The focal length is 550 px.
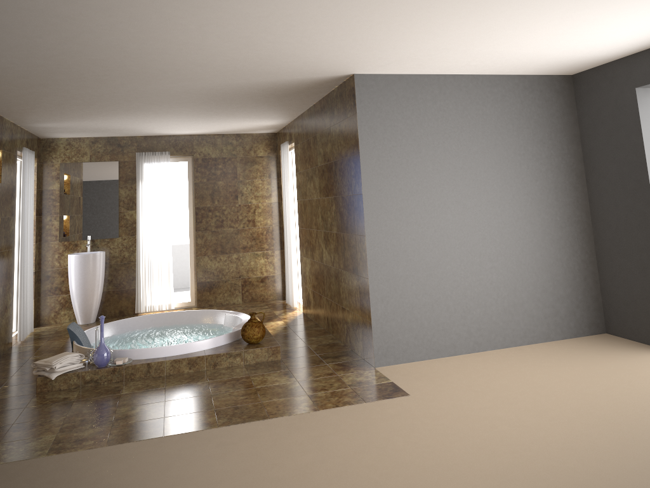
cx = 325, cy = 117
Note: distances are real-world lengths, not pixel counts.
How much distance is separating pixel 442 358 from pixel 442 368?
0.28m

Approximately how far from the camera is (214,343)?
5047mm

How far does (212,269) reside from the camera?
26.2 ft

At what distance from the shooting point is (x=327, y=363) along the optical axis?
4741 millimetres

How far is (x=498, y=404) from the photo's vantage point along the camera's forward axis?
360 cm

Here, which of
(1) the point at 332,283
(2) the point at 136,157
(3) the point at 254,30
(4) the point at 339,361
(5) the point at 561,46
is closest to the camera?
(3) the point at 254,30

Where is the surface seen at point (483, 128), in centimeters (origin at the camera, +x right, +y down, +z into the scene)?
(150, 10, 519)

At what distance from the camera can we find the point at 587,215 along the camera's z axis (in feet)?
17.5

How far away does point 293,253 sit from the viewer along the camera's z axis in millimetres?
7420

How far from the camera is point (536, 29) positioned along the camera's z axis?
3.91 meters

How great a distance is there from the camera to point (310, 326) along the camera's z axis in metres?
6.24

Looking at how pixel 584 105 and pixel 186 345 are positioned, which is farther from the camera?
pixel 584 105

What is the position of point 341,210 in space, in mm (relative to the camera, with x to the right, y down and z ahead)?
(159, 910, 5374)

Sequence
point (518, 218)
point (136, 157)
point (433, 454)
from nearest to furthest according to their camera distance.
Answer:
point (433, 454)
point (518, 218)
point (136, 157)

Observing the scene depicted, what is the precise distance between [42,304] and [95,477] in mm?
5112

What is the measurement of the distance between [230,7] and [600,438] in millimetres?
3159

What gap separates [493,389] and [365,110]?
2.38 m

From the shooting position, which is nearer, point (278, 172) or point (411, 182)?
point (411, 182)

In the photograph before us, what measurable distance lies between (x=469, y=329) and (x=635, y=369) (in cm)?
127

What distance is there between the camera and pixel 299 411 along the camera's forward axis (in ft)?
12.1

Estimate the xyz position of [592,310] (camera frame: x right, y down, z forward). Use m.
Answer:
(2.53, 1.82, 5.18)

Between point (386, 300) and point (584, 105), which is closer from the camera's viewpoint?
point (386, 300)

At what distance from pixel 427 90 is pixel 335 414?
9.20ft
